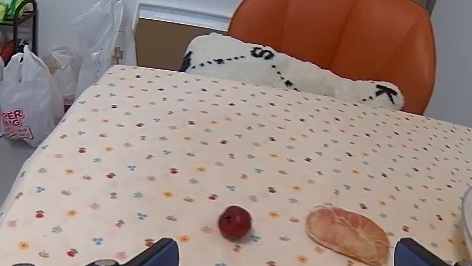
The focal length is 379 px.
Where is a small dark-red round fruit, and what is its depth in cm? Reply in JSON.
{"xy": [235, 222], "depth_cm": 26.6}
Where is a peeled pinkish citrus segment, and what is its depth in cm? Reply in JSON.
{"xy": [347, 234], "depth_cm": 29.3}
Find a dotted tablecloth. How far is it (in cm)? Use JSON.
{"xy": [141, 144], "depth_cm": 33.9}
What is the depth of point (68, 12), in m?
1.451
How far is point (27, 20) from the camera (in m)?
1.352
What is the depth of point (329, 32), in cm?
85.5
